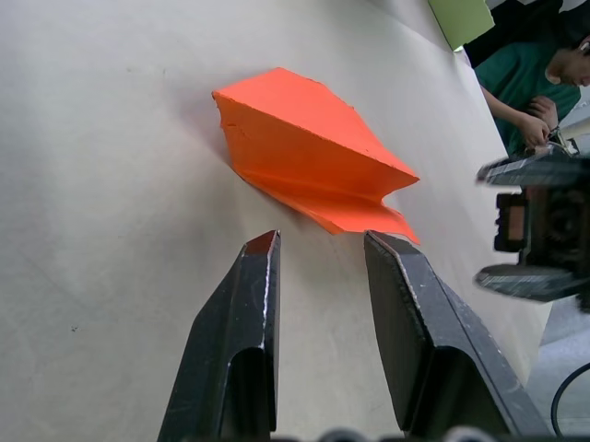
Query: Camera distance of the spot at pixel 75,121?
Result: about 0.111m
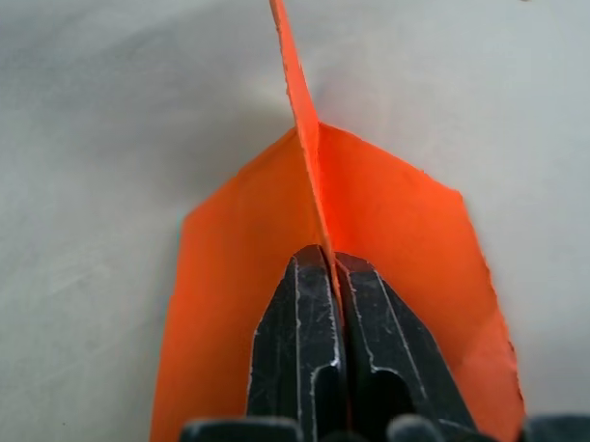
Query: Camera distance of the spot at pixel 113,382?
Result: about 0.106m
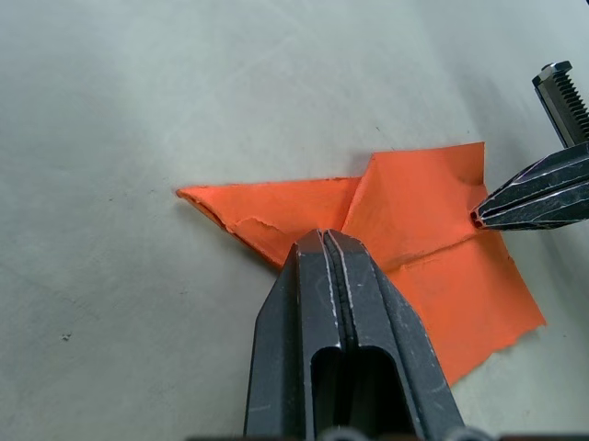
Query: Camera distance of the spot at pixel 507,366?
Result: about 0.137m
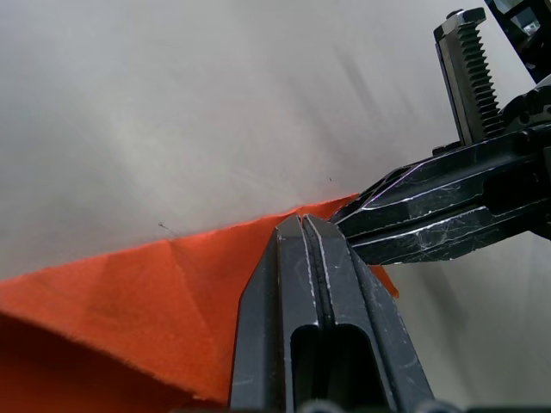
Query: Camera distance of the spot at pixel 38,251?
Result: about 0.066m
